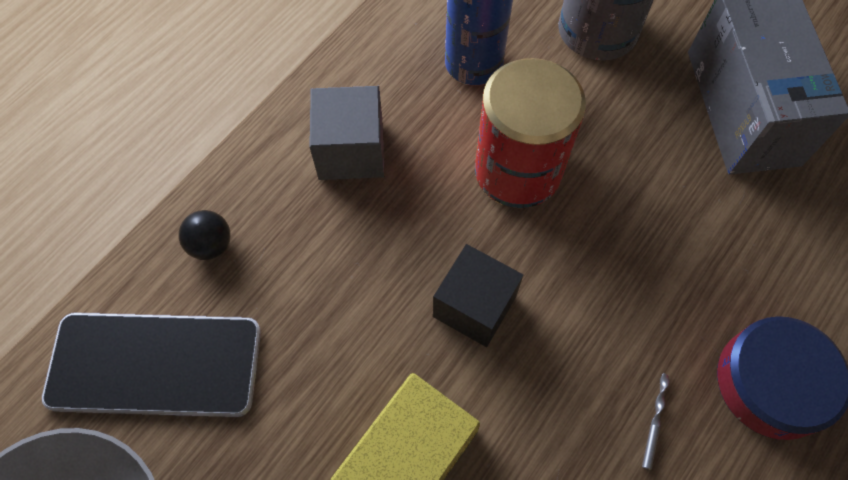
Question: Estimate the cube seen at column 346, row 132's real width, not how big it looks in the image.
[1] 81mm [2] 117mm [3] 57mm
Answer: [3]

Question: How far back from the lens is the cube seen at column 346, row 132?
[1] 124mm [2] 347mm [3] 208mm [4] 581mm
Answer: [4]

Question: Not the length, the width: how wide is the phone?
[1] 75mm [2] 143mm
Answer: [1]

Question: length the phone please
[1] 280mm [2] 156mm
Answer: [2]

